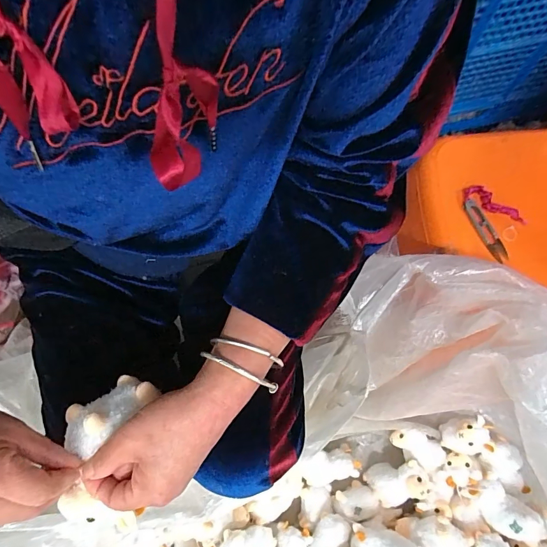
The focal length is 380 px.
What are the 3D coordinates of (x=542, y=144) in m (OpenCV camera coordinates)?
(0.427, -0.193, 0.683)

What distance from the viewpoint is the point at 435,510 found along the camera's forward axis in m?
0.64

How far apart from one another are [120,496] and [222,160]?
0.847 feet

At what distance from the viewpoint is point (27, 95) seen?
0.22m

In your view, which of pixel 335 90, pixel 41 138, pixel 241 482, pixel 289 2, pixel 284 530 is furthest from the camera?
pixel 284 530

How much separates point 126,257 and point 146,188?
14.6cm

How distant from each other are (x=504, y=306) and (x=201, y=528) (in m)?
0.60

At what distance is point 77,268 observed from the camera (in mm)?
414

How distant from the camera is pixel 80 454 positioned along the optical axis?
0.924 ft

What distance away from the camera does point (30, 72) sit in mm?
205

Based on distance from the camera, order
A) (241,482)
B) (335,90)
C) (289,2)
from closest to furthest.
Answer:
(289,2)
(335,90)
(241,482)

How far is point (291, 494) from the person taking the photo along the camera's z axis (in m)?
0.67

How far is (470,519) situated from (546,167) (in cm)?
60.9

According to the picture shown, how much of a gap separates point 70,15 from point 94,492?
307mm

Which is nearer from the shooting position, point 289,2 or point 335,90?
point 289,2

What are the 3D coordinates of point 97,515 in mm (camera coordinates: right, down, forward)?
(-148, 204, 279)

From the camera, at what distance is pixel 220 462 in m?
0.33

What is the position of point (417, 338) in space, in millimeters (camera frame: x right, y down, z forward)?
(211, 104, 565)

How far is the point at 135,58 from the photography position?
0.21 meters

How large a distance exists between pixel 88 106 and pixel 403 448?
725 mm

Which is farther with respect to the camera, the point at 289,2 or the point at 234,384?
the point at 234,384

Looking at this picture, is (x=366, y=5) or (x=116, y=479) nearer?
(x=366, y=5)

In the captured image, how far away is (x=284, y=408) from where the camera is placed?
14.61 inches
